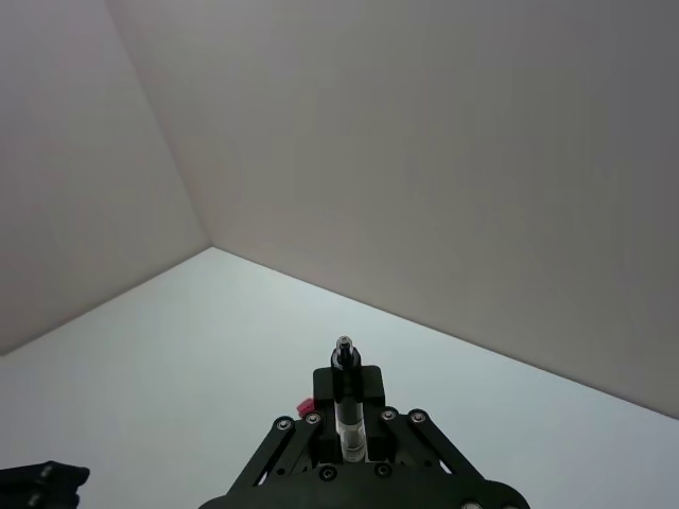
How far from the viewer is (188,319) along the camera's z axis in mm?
694

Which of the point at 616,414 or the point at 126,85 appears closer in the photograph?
the point at 616,414

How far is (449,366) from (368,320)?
138 millimetres

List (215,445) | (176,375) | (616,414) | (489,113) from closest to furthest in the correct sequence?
(489,113) < (616,414) < (215,445) < (176,375)

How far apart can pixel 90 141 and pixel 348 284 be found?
0.486 m

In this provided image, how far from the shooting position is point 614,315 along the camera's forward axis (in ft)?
1.245

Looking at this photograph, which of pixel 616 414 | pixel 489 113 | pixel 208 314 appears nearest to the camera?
pixel 489 113

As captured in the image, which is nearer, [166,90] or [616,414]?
[616,414]

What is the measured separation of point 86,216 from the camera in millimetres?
715

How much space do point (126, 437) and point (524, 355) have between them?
1.647ft

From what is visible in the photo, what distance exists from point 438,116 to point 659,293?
239 millimetres

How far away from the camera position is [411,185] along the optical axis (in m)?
0.452

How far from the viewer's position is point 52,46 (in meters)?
0.610

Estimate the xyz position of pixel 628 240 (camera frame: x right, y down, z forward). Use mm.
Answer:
(231, -12, 333)

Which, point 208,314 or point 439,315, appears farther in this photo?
point 208,314

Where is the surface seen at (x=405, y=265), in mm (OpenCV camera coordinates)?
(82, 14, 532)

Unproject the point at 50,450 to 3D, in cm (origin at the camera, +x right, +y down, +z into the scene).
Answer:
(-37.3, 25.1, 52.9)

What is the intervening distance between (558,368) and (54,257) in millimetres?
778

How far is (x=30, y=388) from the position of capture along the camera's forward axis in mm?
646

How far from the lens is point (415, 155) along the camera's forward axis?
0.426m

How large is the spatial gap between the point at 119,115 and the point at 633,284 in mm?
760

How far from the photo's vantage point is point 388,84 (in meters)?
0.401

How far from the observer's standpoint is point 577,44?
28.6 centimetres
